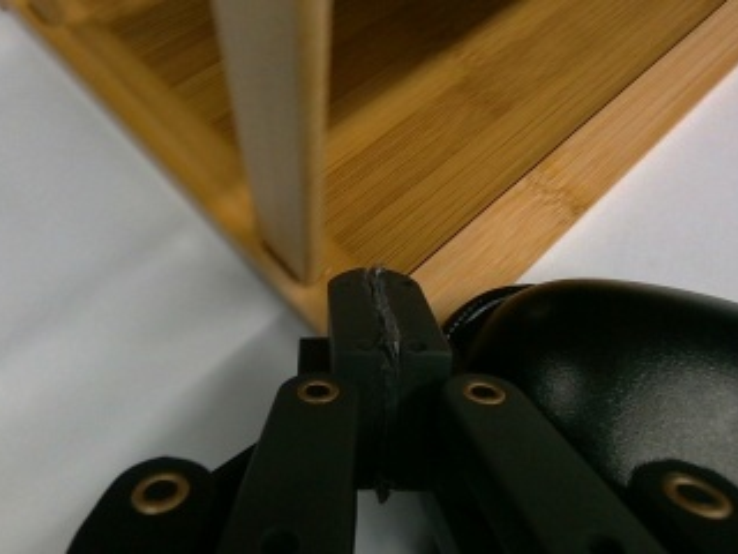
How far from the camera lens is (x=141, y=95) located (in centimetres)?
16.3

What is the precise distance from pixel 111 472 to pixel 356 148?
11.6cm

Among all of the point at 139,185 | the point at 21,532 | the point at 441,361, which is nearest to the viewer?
the point at 441,361

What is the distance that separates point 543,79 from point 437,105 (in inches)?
1.60

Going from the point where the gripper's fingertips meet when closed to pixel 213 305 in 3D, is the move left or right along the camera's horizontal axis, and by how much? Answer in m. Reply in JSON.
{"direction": "left", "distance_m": 0.044}

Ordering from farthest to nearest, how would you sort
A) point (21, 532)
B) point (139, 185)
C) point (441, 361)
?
1. point (139, 185)
2. point (21, 532)
3. point (441, 361)

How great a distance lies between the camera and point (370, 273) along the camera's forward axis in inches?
4.42

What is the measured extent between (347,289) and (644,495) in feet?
0.193

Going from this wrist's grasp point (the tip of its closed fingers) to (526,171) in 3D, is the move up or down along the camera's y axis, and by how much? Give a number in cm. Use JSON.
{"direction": "up", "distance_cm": 4.0}

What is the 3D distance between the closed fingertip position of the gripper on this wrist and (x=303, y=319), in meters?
0.029

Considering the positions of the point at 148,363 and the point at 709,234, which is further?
the point at 709,234

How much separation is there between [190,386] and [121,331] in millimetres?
26

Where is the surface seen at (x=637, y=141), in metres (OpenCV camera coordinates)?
(0.086, -0.043, 0.168)

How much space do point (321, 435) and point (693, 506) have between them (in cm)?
4.2

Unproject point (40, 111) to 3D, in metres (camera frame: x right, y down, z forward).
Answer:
(-0.113, -0.057, 0.162)

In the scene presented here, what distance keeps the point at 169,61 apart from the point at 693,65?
0.612 feet

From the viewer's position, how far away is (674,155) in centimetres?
17.7

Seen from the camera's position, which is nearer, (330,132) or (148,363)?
(148,363)

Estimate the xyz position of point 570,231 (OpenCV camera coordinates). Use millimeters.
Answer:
(62, -14, 160)

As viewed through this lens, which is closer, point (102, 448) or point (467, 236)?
point (102, 448)

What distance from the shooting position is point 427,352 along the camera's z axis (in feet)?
0.260

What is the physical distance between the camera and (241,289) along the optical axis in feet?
0.463

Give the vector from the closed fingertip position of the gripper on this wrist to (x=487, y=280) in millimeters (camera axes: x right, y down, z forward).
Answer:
(33, -7, 28)

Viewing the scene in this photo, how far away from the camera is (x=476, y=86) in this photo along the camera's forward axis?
7.00 inches

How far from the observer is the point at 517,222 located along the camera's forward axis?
15.0 centimetres

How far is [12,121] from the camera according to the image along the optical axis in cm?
16.0

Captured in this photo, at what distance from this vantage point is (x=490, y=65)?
0.183 meters
